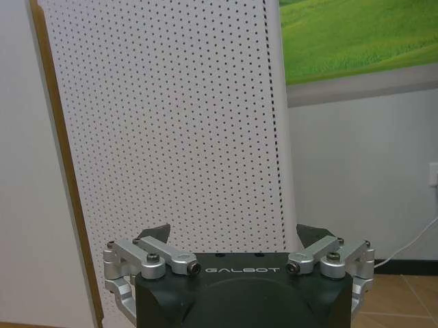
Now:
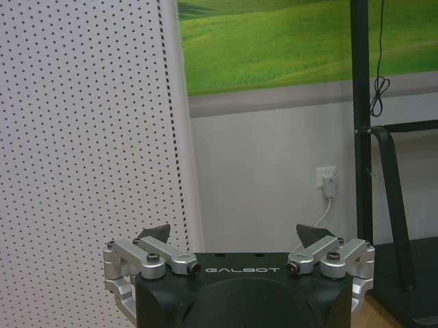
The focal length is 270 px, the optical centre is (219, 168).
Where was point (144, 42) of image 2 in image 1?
[248, 37]
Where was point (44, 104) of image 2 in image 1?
[159, 102]
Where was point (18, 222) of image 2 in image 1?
[137, 204]
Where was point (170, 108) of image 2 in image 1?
[272, 101]
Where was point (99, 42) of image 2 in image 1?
[206, 42]
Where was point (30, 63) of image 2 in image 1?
[149, 67]
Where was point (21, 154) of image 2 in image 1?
[141, 146]
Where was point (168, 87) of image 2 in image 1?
[270, 81]
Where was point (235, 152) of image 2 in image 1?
[330, 143]
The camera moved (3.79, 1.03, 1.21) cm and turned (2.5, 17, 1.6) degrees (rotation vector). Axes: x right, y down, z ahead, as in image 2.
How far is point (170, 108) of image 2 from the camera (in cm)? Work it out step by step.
Match in image 1: (272, 101)
Lens distortion: small
Corrected for the turn = (272, 101) rotated by (-2.5, -17, -1.6) degrees = (189, 114)
Parallax in x = 189 - 170 = 19 px
Pixels from centre = 189 - 219 = -30 px
Depth = (focal length * move right - pixels from centre * move ahead) / parallax = (270 * 3.79 - (-30) * 1.21) / 19 = (1023.3 - (-36.3)) / 19 = 1059.6 / 19 = 55.8 cm
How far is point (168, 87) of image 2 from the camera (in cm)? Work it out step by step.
Match in image 1: (270, 81)
Lens distortion: small
Corrected for the turn = (270, 81) rotated by (-2.5, -17, -1.6) degrees = (187, 94)
Parallax in x = 187 - 168 = 19 px
Pixels from centre = 187 - 219 = -32 px
Depth = (focal length * move right - pixels from centre * move ahead) / parallax = (270 * 3.79 - (-32) * 1.21) / 19 = (1023.3 - (-38.72)) / 19 = 1062.02 / 19 = 55.9 cm
